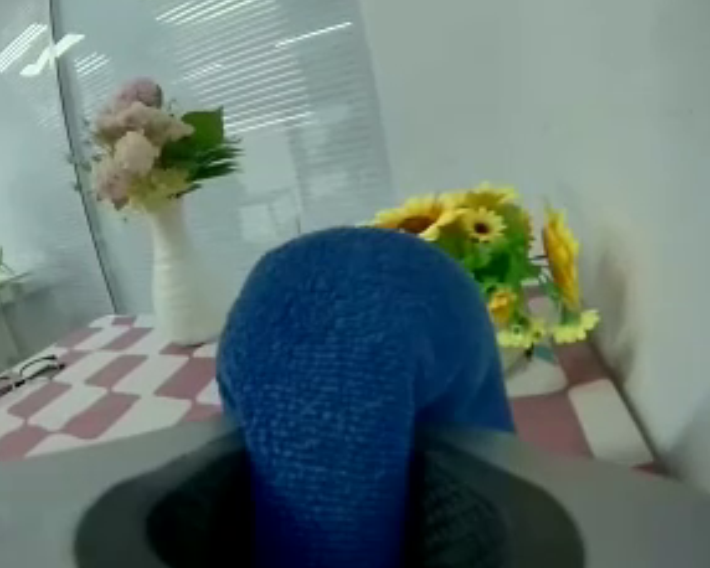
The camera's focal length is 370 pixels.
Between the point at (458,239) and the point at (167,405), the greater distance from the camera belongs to the point at (167,405).
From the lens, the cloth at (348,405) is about 80 millimeters away.
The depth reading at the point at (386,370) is 82 millimeters.
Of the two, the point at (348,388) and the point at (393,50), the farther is the point at (393,50).
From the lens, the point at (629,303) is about 252 millimeters away.
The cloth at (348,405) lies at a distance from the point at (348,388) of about 4 millimeters.
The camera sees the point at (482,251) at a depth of 270 millimeters.
